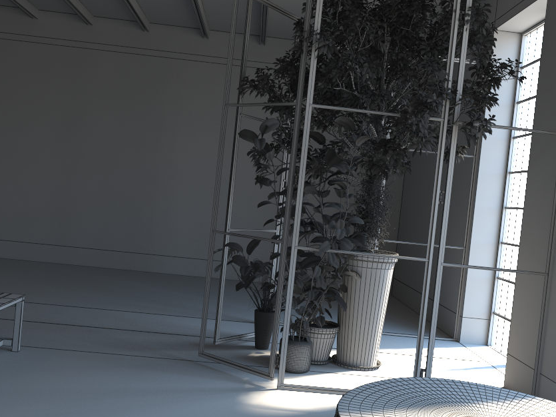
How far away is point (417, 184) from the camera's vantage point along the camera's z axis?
9638mm

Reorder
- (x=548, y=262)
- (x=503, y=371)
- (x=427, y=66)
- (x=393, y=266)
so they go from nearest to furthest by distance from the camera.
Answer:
(x=548, y=262)
(x=427, y=66)
(x=393, y=266)
(x=503, y=371)

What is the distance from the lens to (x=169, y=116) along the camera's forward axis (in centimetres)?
1038

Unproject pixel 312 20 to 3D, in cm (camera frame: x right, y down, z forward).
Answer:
(54, -292, 922)

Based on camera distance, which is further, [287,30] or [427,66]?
[287,30]

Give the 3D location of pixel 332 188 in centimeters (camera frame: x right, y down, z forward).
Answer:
(97, -36, 1052)

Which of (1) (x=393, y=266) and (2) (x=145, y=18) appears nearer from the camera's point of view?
(1) (x=393, y=266)

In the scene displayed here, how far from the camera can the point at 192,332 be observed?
625 centimetres

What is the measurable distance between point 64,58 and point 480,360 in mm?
8263

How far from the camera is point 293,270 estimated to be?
4645 mm

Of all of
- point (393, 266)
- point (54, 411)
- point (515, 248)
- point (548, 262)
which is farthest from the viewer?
point (515, 248)

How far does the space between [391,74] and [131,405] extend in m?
3.75

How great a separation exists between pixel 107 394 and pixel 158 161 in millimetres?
6636

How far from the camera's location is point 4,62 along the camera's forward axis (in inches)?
403

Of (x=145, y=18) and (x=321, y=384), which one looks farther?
(x=145, y=18)

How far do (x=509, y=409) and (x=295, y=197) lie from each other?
2.36m

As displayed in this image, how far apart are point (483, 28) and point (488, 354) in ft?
12.2

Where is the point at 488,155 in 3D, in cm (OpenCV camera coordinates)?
(252, -63, 706)

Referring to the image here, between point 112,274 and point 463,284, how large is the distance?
558 centimetres

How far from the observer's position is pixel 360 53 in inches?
198

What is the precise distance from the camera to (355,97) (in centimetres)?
497

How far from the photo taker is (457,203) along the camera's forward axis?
25.2 ft

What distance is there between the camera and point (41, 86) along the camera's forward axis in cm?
1028
